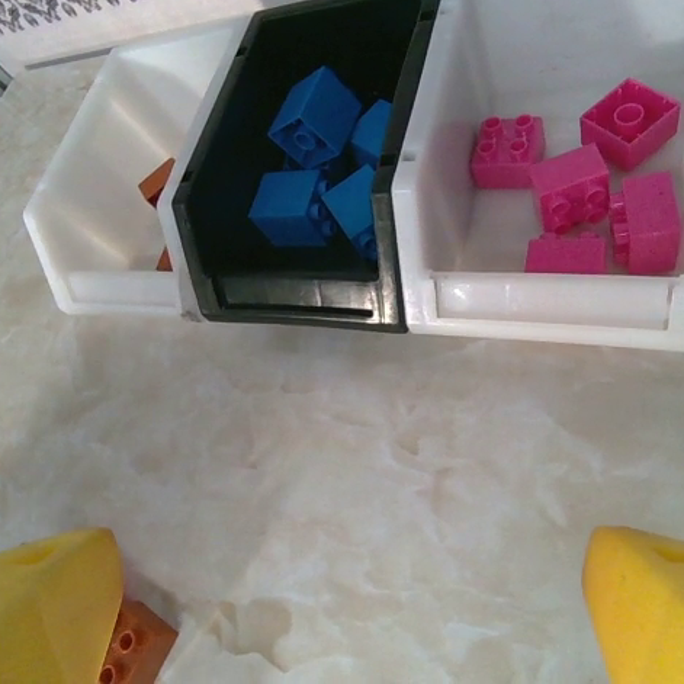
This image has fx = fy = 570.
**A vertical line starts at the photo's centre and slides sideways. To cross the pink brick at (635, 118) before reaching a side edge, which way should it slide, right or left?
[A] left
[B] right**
B

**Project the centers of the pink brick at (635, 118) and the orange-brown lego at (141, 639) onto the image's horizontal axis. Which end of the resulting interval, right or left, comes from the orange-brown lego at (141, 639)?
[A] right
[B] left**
B

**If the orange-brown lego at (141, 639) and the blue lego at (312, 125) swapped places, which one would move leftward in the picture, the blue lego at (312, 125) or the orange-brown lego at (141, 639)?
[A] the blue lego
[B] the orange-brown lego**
A

